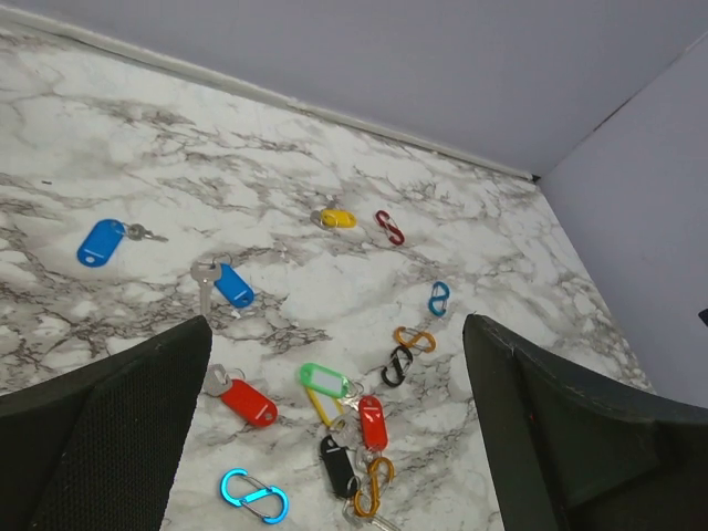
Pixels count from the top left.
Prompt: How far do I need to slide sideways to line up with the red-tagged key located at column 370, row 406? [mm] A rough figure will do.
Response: right 19 millimeters

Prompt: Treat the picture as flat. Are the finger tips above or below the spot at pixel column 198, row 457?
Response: above

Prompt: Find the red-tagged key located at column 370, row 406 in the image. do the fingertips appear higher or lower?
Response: higher

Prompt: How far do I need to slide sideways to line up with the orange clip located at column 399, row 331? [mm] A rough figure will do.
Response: right 53 millimeters

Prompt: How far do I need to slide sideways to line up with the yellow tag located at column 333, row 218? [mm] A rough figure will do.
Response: left 18 millimeters

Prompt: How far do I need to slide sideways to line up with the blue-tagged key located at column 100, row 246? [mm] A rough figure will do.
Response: left 196 millimeters

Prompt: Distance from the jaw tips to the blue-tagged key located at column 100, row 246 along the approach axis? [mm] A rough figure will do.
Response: about 155 millimeters

